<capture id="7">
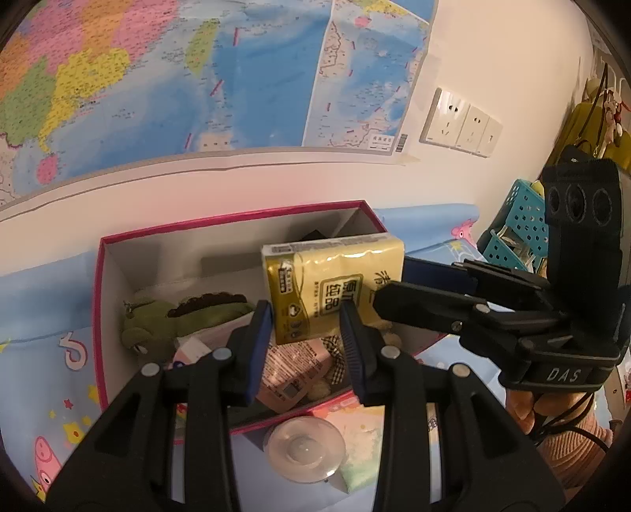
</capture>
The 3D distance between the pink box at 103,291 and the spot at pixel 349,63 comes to thirty-one centimetres.
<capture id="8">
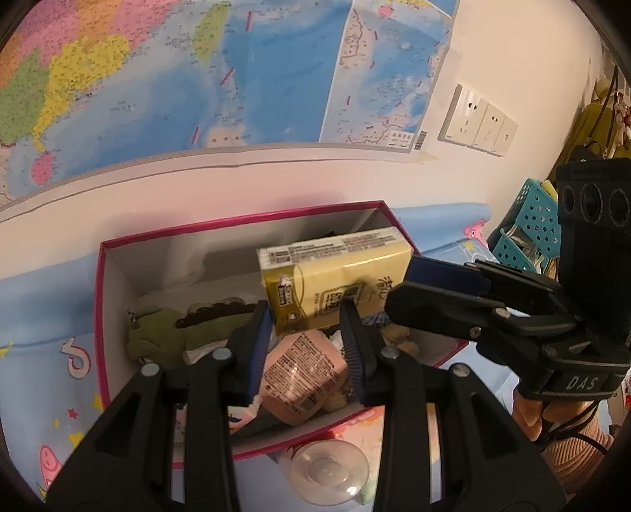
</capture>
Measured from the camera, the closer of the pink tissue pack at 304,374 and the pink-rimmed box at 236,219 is the pink tissue pack.
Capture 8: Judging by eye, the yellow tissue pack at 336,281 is eleven centimetres from the camera.
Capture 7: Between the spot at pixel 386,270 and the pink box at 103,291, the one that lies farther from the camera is the pink box at 103,291.
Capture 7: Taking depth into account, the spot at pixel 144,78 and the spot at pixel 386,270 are twenty-two centimetres apart.
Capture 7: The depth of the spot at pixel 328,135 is twenty-four centimetres.
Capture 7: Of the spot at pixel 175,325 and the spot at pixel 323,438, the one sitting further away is the spot at pixel 175,325.
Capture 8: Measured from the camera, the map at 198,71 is thirteen centimetres away.
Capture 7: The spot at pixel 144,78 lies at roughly thirteen centimetres from the camera.
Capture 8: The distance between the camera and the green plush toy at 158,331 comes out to sixteen centimetres.
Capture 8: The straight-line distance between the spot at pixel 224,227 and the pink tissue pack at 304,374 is fourteen centimetres.
